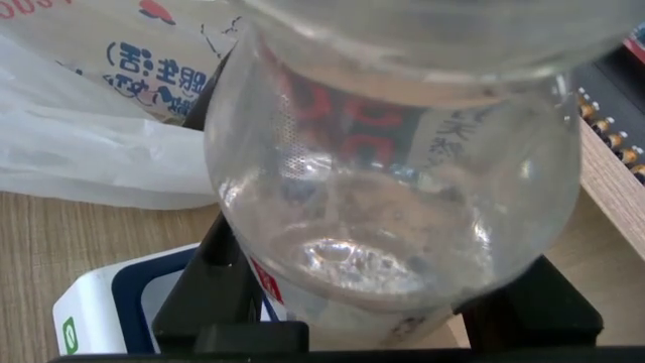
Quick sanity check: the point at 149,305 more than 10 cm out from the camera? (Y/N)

Y

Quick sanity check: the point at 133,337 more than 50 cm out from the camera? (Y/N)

N

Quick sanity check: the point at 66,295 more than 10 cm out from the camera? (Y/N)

Y

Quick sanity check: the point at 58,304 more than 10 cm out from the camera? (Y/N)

Y

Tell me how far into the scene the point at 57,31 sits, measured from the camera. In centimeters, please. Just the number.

24.2

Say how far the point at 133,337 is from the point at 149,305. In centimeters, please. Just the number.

2.3

